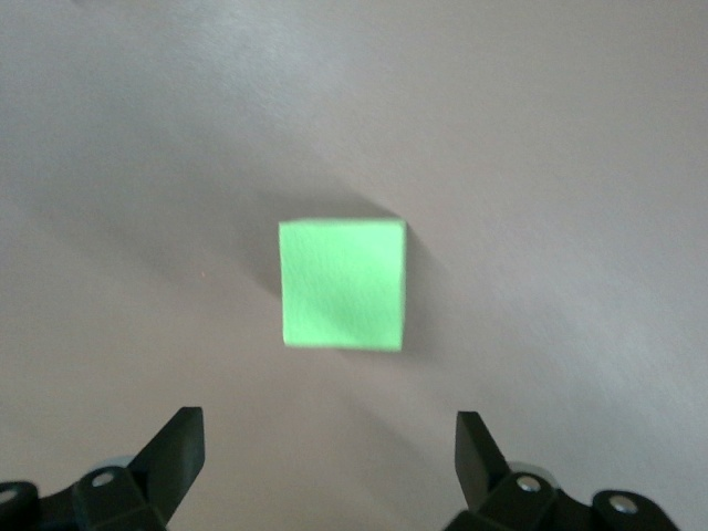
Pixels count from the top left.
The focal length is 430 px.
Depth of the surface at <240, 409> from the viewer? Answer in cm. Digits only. 28.4
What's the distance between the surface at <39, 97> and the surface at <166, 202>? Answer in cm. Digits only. 10.3
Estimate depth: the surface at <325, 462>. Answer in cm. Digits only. 28.4
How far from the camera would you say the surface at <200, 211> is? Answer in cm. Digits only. 26.8
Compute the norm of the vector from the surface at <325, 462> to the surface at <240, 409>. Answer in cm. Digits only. 6.7
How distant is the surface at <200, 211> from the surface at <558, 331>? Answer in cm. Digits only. 23.2
